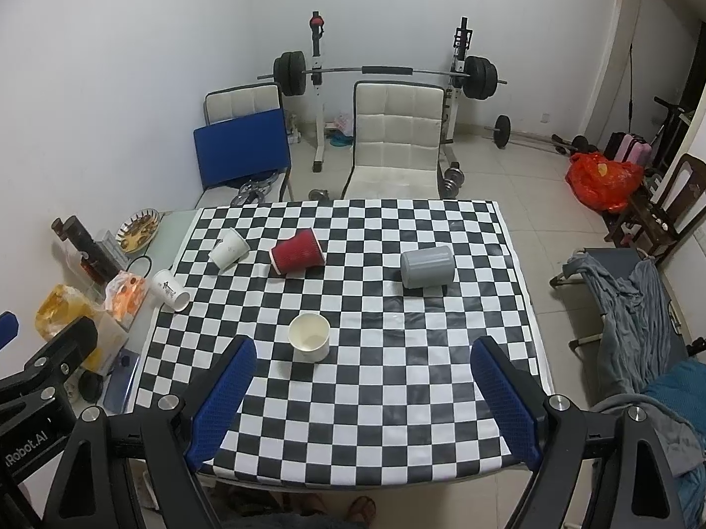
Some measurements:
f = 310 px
An arm moving in from the image's right side grabs the first object it reaches horizontally. Which is it, the grey cup @ [427, 265] or the white paper cup @ [309, 336]? The grey cup
Which way, right or left in the image, would the white paper cup @ [309, 336] be shoved if the grey cup @ [427, 265] were pushed straight into it? Left
